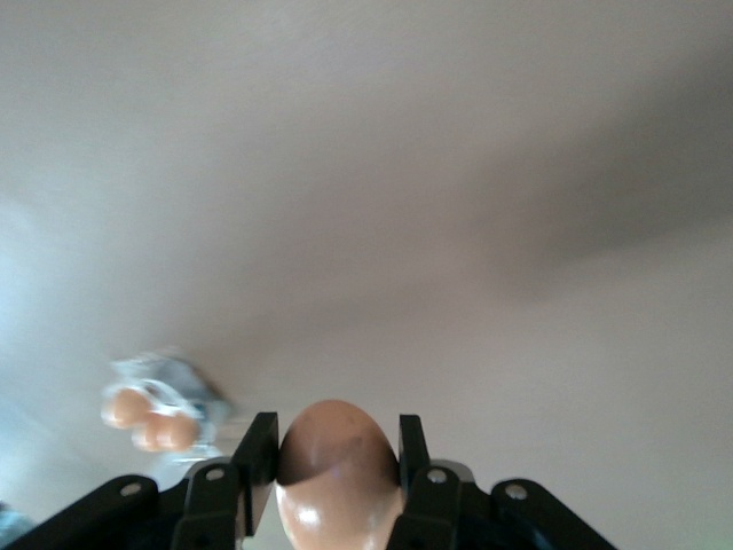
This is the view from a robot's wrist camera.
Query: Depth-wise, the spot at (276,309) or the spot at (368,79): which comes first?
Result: the spot at (368,79)
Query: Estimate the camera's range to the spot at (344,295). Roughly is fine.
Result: roughly 33 centimeters
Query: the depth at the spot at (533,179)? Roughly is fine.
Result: roughly 23 centimeters
